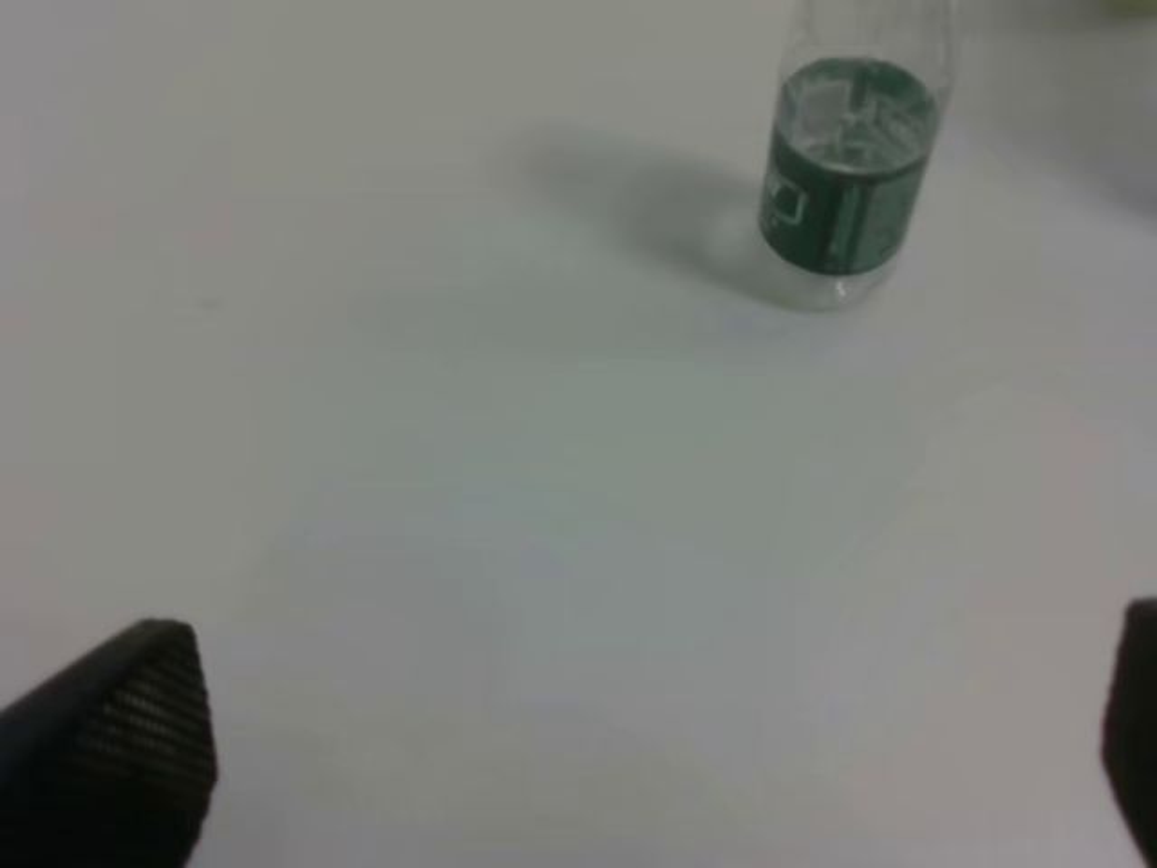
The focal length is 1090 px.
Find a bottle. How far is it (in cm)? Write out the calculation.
Pixel: (870, 64)
Edge pixels: (772, 137), (925, 161)
Span in the image = √((925 − 772)² + (161 − 137)²) = 155 px
Actual span ≈ 5.2 cm
Distance from the camera = focal length × actual span / span in the image = 1090 × 5.2 / 155 = 36.6 cm
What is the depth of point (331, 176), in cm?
46.0
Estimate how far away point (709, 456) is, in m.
0.379
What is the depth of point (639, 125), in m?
0.481
